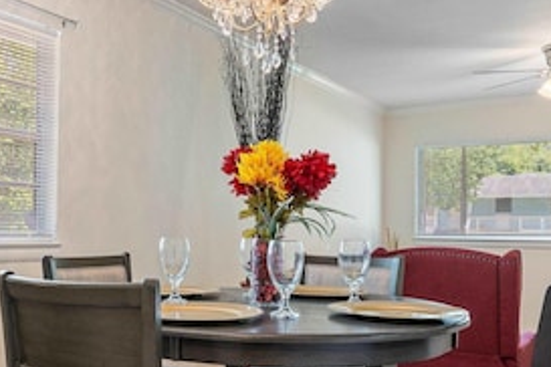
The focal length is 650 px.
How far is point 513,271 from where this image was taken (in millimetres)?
2970

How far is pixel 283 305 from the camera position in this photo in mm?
1863

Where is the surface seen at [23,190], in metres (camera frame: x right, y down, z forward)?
(-1.17, 0.03, 2.88)

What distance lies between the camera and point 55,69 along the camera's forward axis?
303 centimetres

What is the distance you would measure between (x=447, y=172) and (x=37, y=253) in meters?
5.41

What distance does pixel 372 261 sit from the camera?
2.73 m

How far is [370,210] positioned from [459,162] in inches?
41.1

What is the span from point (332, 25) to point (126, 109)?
172 cm

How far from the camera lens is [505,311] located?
9.88 feet

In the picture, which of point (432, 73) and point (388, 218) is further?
point (388, 218)

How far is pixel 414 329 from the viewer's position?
1605 millimetres

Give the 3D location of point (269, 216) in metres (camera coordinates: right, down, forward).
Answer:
(-0.03, 0.10, 1.94)

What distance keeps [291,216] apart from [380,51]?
3.40 meters

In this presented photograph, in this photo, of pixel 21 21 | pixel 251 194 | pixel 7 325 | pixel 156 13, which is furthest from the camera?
pixel 156 13

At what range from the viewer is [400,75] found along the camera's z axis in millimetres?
6014

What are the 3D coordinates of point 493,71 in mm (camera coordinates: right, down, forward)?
(1777, -924, 5913)

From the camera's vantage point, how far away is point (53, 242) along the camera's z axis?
9.70 ft

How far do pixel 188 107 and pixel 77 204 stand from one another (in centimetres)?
116

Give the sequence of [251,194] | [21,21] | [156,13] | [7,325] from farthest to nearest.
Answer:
[156,13]
[21,21]
[251,194]
[7,325]

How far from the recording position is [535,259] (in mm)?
6900

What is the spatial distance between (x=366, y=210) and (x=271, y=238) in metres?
5.37

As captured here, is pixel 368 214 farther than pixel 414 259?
Yes

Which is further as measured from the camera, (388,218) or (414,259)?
(388,218)
